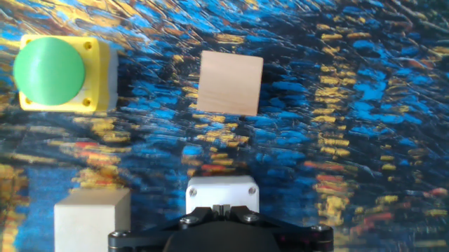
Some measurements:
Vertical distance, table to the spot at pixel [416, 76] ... 0mm
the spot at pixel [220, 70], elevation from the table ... 58mm
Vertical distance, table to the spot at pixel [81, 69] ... 82mm
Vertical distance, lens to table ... 369mm
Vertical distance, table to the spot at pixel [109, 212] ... 58mm
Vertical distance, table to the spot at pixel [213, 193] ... 66mm
